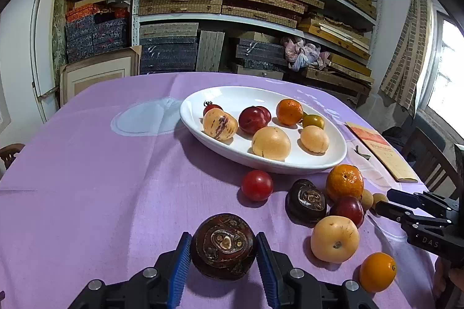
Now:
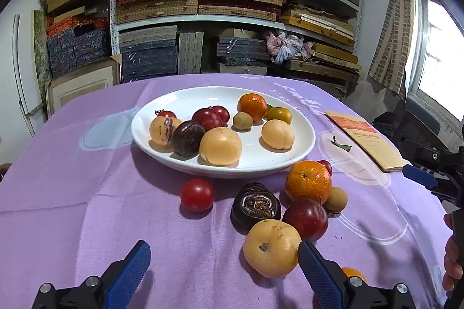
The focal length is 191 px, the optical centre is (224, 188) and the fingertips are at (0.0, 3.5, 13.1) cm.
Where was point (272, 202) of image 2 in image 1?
[321, 196]
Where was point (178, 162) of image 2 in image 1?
[242, 153]
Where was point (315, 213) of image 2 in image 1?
[359, 208]
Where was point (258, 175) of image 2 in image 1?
[305, 173]
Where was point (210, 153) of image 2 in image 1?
[266, 149]
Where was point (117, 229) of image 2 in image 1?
[173, 215]
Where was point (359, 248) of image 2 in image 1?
[381, 242]
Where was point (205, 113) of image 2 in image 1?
[254, 112]
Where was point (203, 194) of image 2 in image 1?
[265, 185]
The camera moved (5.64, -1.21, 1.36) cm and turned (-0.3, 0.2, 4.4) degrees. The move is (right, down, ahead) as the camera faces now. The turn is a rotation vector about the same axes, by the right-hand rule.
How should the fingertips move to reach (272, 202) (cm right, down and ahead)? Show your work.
Match in image 1: (321, 196)
Lens distortion: too large to triangulate
Depth by eye ≈ 16.3 cm
Right of the camera = (x − centre x) × depth / focal length = (272 − 224) × 16.3 / 191 = 4.1 cm
Down from the camera = (y − centre y) × depth / focal length = (202 − 188) × 16.3 / 191 = 1.2 cm
Offset = (right, down, depth) − fingertips = (4.1, 1.2, 16.3) − (0.0, 3.5, 13.1) = (4.1, -2.3, 3.2) cm
If I closed now, would that point be between the fingertips? no
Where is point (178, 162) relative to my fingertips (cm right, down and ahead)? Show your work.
Match in image 1: (242, 153)
Lens distortion: small
With the camera's turn undone = (242, 153) rotated by (0.3, -0.2, -4.4) degrees = (239, 151)
Shift in x = 239 − 178 = 61 px
Pixels from centre = 239 − 224 = 15 px
Depth = (focal length × move right − pixels from centre × move ahead) / shift = (191 × 5.64 − 15 × 1.36) / 61 = (1077.24 − 20.4) / 61 = 1056.84 / 61 = 17.3 cm
Right of the camera ≈ -4.3 cm
Down from the camera ≈ -2.5 cm
Offset = (right, down, depth) − fingertips = (-4.3, -2.5, 17.3) − (0.0, 3.5, 13.1) = (-4.3, -6.0, 4.2) cm
If I closed now, would that point be between the fingertips? no
